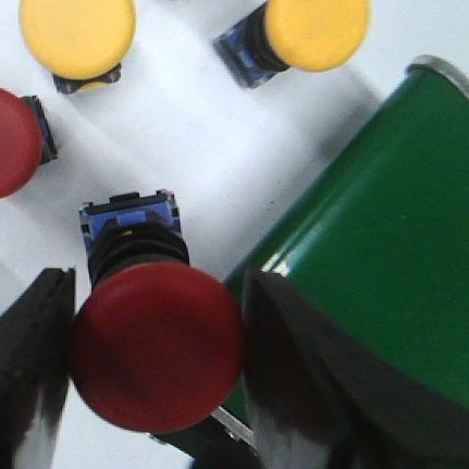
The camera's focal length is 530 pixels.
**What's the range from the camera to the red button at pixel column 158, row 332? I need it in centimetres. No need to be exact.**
about 11 cm

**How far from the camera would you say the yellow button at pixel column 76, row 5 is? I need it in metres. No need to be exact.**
about 0.18 m

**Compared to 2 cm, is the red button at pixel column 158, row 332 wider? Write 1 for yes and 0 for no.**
1

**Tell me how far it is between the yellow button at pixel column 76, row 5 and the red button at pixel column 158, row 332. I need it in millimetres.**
about 116 mm

